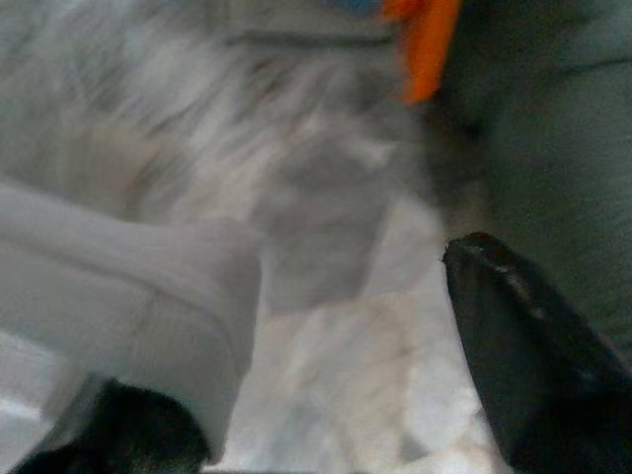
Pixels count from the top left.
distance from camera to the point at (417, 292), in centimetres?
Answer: Estimated at 85.3 cm.
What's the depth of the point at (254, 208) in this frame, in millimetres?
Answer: About 907 mm.
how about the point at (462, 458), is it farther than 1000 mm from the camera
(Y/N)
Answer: N
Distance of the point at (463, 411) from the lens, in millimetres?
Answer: Looks like 758 mm.
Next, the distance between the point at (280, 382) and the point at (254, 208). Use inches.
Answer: Approximately 14.9 in.
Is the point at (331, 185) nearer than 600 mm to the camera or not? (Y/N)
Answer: N
